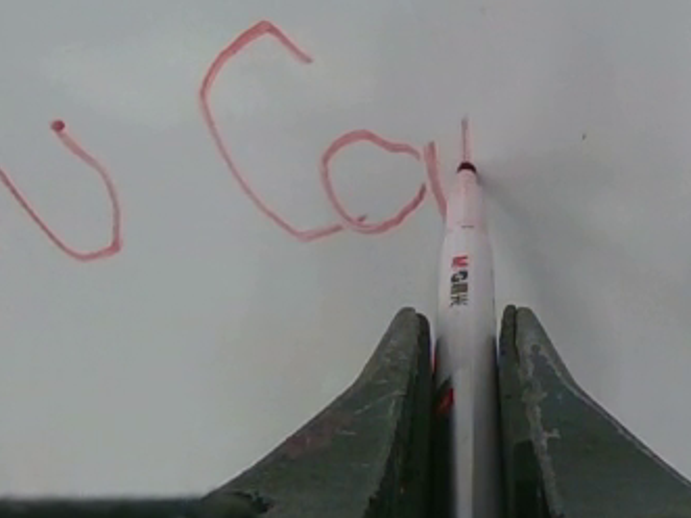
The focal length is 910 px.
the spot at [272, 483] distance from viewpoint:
8.2 centimeters
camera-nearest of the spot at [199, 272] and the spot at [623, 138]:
the spot at [623, 138]
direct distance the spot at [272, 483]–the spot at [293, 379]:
16.3 centimeters
